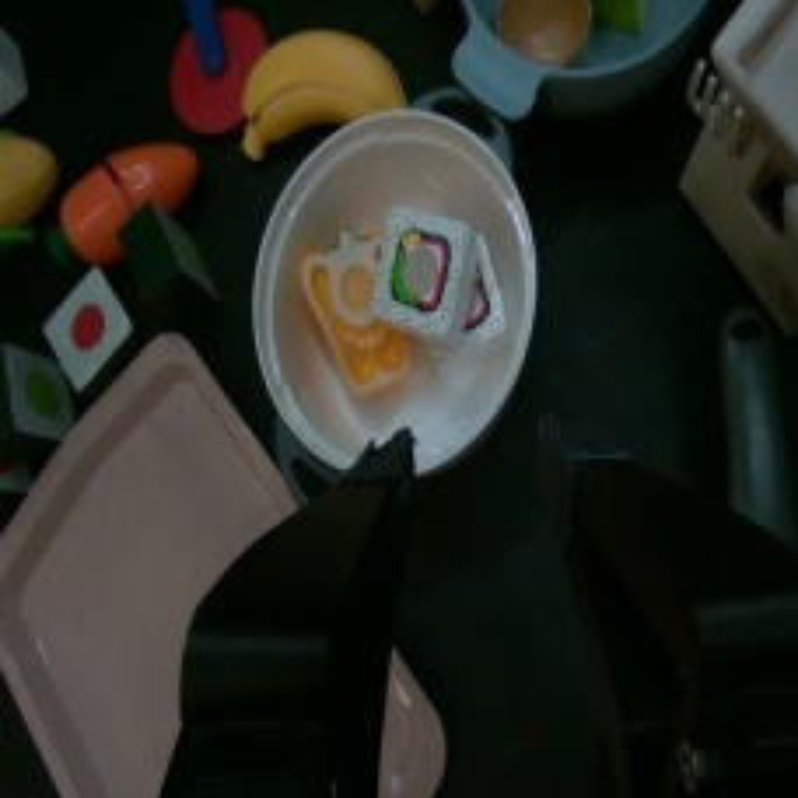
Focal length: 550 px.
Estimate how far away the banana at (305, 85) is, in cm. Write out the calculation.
Real size ≈ 8.8 cm
Edge pixels: (243, 108), (384, 57)
Size in pixels = √((384 − 243)² + (108 − 57)²) = 150 px
Depth = focal length × real size ÷ size in pixels = 550 × 8.8 ÷ 150 = 32.3 cm
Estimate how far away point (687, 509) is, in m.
0.09
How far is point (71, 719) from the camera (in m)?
0.29
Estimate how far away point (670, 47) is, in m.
0.23
